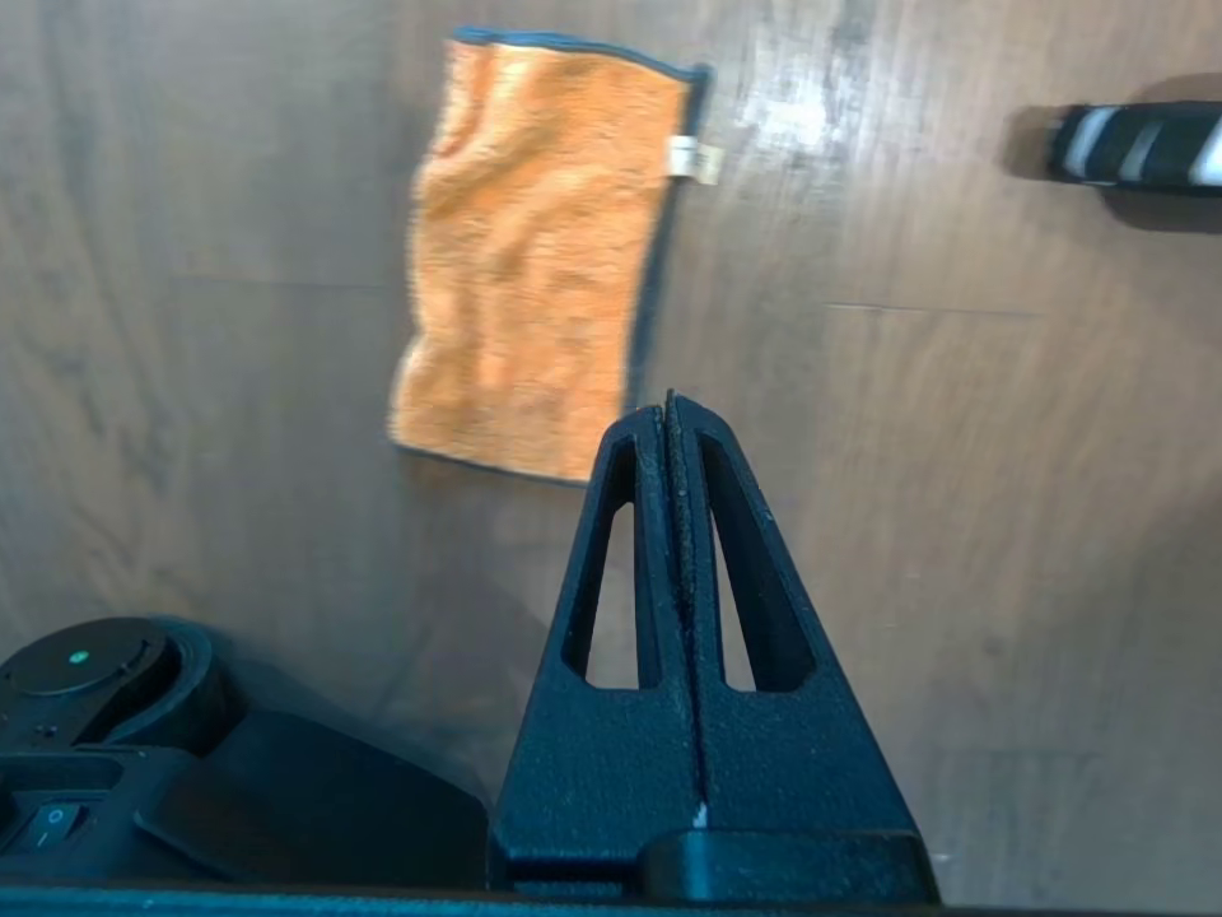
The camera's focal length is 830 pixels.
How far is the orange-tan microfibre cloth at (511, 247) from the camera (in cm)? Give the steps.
Actual span ≈ 13.7 cm
Edge pixels: (412, 225), (658, 281)
Apparent span = √((658 - 412)² + (281 - 225)²) = 252 px
Depth = focal length × actual span / apparent span = 830 × 13.7 / 252 = 45.1 cm
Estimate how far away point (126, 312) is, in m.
0.477
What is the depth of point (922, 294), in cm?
46.1
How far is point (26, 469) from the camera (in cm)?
51.5
